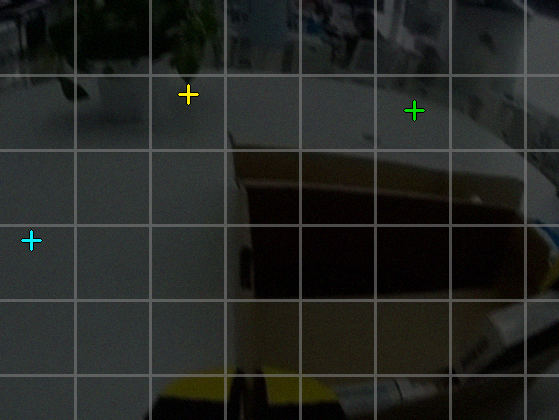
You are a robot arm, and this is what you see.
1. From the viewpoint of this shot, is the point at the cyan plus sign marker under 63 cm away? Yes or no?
Yes.
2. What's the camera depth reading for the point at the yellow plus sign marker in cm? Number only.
70.7
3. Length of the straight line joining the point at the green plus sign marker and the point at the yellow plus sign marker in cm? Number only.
68.5
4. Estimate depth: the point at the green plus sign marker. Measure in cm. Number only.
89.6
